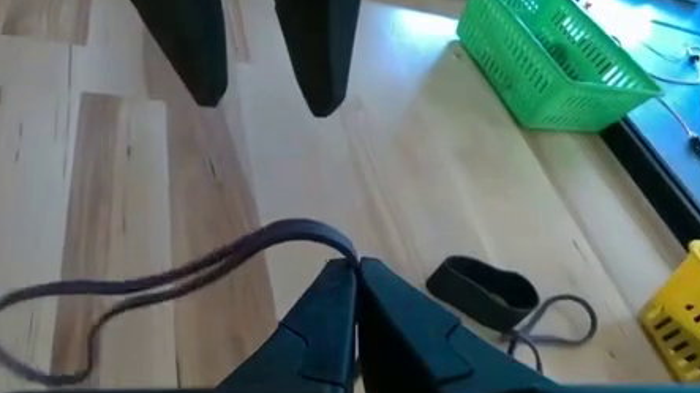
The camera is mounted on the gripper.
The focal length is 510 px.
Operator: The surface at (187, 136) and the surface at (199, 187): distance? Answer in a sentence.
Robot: distance from the surface at (187, 136) to the surface at (199, 187) is roughly 35 mm
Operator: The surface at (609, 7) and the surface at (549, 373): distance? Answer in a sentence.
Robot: distance from the surface at (609, 7) to the surface at (549, 373) is roughly 3987 mm
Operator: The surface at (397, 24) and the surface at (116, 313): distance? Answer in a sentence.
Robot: distance from the surface at (397, 24) to the surface at (116, 313) is roughly 345 mm
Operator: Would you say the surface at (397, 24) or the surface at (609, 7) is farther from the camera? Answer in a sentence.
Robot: Of the surface at (397, 24) and the surface at (609, 7), the more remote from the camera is the surface at (609, 7).
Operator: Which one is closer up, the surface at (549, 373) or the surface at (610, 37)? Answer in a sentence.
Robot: Of the surface at (549, 373) and the surface at (610, 37), the lower depth value goes to the surface at (549, 373).
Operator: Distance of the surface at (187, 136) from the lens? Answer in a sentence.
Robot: The surface at (187, 136) is at a depth of 270 mm.
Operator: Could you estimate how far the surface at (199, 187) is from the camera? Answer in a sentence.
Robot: The surface at (199, 187) lies at roughly 252 mm from the camera.
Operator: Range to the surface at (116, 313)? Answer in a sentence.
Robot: From the look of it, the surface at (116, 313) is 196 mm from the camera.
